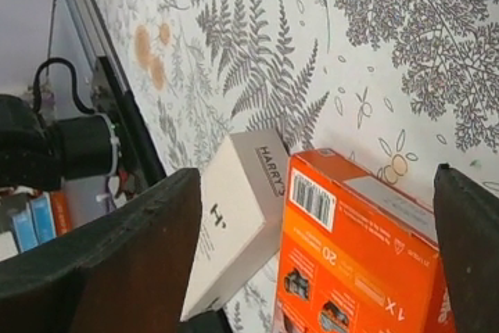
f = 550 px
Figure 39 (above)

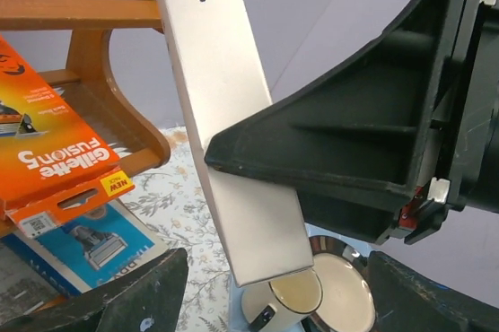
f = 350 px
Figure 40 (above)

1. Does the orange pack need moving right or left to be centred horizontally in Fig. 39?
left
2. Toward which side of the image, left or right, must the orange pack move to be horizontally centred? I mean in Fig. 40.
right
